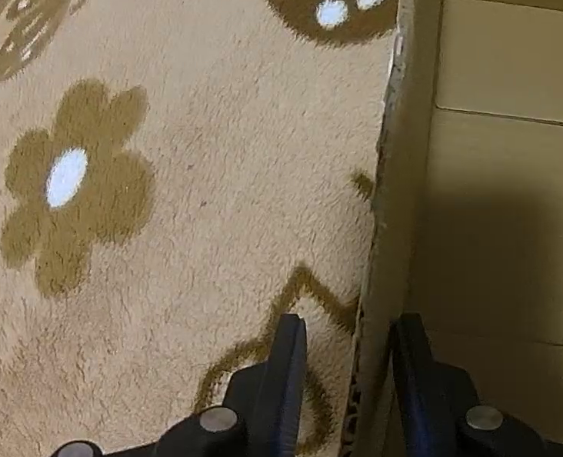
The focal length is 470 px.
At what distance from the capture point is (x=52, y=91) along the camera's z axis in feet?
0.901

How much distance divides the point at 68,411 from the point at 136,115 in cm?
15.8

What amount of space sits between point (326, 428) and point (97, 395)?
0.360 feet

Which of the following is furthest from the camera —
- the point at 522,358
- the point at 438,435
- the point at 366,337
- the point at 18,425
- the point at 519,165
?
the point at 18,425

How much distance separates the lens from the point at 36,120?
27.0cm

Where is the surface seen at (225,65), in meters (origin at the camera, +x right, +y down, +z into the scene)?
(-0.031, -0.085, 0.239)

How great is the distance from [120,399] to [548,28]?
0.905ft

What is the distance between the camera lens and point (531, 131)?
186mm

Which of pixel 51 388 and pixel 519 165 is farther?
pixel 51 388

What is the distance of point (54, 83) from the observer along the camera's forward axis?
277 mm

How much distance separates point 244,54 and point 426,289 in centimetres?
15.0

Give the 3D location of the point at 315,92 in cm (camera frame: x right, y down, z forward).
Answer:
(1.5, -6.4, 21.9)

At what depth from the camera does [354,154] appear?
0.676 ft

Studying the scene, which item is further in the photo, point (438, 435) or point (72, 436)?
point (72, 436)

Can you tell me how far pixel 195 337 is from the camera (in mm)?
203

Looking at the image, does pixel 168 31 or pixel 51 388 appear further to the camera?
pixel 168 31

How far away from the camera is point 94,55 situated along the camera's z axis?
273 mm

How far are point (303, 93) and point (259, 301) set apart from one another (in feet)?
0.326

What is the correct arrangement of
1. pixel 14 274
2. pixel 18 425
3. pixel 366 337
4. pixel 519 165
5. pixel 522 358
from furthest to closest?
pixel 14 274, pixel 18 425, pixel 519 165, pixel 522 358, pixel 366 337

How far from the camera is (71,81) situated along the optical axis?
0.890ft

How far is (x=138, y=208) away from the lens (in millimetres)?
227

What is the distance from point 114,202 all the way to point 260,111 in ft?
0.283

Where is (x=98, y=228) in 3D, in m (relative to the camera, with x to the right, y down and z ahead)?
(-0.093, 0.000, 0.230)
